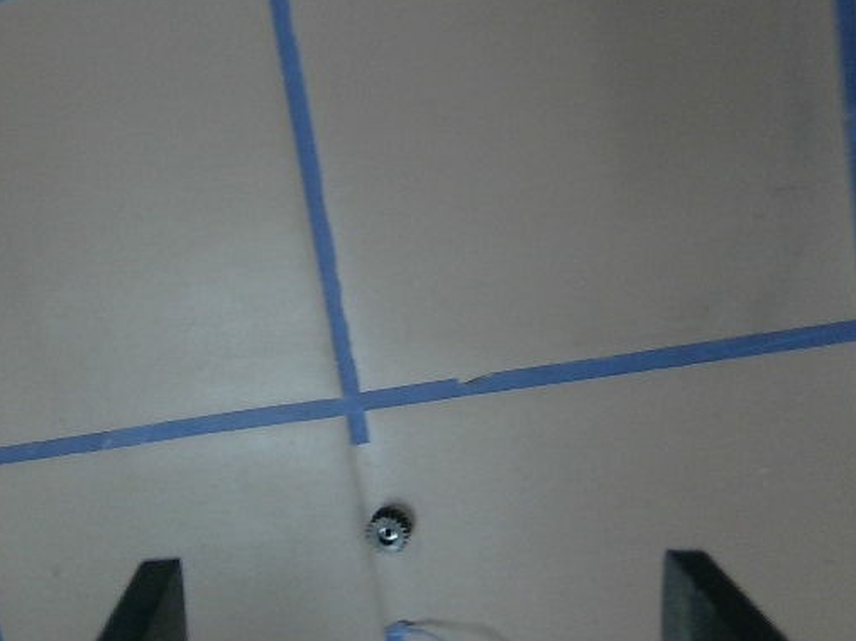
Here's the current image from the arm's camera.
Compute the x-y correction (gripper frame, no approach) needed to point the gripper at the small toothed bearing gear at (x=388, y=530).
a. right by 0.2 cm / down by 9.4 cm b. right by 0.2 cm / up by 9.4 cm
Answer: a
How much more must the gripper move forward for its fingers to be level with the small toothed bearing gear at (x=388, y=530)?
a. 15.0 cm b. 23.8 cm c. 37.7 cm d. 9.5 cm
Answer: b
